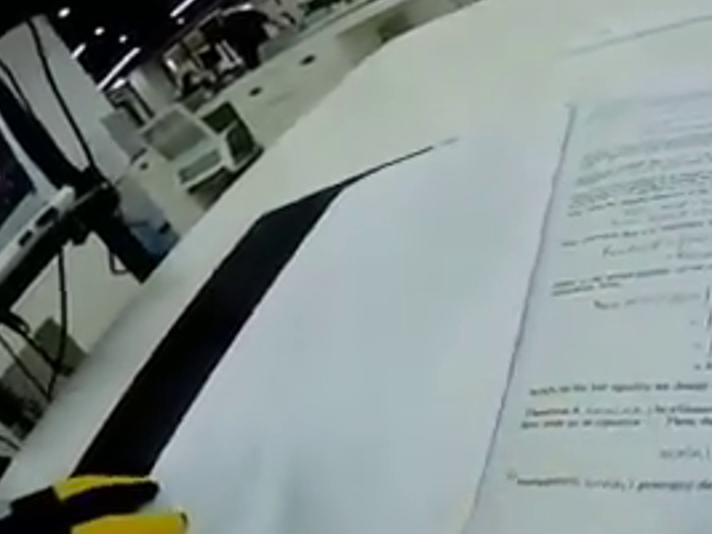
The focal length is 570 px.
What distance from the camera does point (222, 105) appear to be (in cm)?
311.0

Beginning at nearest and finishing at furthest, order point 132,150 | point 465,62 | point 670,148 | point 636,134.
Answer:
point 670,148
point 636,134
point 465,62
point 132,150

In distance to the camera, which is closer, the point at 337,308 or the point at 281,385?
the point at 281,385

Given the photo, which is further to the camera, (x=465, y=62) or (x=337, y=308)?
(x=465, y=62)

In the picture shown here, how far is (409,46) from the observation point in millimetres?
885

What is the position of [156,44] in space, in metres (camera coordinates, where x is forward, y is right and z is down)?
(5.431, -2.087, -2.438)

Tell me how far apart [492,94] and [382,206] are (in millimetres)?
160

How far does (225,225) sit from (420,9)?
319.8cm

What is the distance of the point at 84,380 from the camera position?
456mm

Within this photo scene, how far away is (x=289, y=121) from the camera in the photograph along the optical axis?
2.799 m

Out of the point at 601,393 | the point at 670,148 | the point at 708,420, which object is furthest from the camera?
the point at 670,148

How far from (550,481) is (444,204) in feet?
0.613

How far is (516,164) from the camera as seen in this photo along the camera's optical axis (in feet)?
0.894

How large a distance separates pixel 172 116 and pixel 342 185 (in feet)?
9.988

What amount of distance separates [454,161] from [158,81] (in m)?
5.954

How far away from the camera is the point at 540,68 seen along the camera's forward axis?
1.370 ft

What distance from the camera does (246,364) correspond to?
0.908 ft

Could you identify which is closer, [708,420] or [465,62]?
[708,420]

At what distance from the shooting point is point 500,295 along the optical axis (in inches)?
7.55

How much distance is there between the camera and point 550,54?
1.425ft

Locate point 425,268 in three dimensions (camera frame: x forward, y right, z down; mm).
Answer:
(241, 30, 0)

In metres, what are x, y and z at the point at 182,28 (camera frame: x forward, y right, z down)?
(5.454, -1.811, -2.602)

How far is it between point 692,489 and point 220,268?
39.7 centimetres
